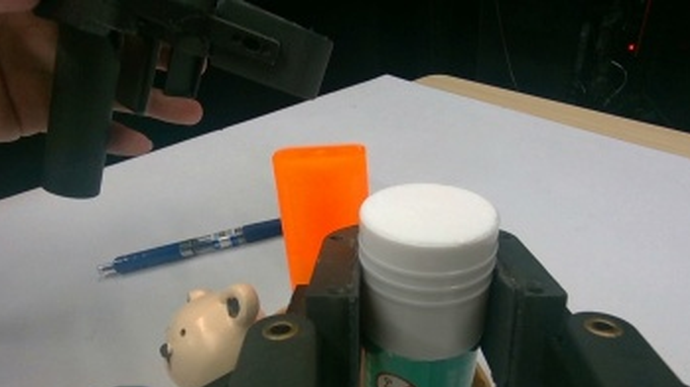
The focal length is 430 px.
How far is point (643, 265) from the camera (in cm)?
24.7
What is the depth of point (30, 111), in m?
0.21
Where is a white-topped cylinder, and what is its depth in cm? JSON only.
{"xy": [428, 233], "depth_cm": 7.8}
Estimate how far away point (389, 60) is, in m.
1.46
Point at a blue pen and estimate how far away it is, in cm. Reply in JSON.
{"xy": [259, 232], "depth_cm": 29.7}
